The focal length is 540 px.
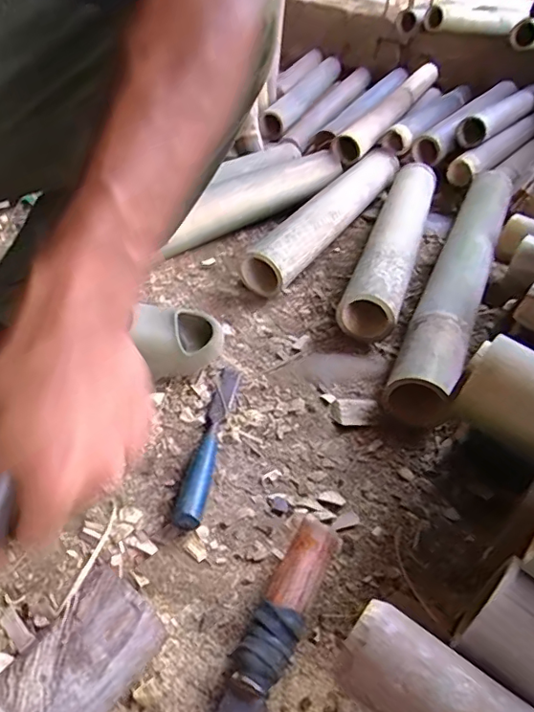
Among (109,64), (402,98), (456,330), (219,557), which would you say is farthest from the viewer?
(402,98)

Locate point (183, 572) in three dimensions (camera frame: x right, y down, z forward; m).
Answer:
(-0.072, 0.187, 0.463)

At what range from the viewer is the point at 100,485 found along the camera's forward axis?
0.805 ft

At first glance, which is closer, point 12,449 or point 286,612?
point 12,449

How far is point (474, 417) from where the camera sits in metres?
0.467

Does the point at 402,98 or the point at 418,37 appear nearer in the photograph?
the point at 402,98

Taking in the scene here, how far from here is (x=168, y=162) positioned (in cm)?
25.4

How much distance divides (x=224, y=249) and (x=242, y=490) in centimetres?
46.3

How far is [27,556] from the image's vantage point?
0.458 m

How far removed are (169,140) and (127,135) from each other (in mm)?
19

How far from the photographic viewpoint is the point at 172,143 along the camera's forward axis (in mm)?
254

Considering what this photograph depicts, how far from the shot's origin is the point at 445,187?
106.3 cm

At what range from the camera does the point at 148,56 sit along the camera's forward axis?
0.808ft

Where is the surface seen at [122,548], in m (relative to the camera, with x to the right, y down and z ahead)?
(-0.127, 0.170, 0.472)

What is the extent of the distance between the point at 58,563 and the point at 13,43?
1.328 feet

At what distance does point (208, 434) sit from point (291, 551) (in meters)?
0.168

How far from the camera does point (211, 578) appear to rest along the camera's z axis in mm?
463

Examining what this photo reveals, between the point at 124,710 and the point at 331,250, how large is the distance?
701mm

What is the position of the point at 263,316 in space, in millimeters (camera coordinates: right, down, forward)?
(-5, -56, 749)

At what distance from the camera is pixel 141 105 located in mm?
247

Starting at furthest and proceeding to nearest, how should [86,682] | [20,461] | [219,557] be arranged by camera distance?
[219,557]
[86,682]
[20,461]

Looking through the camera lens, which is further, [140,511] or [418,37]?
[418,37]

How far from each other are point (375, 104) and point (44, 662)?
4.065 feet
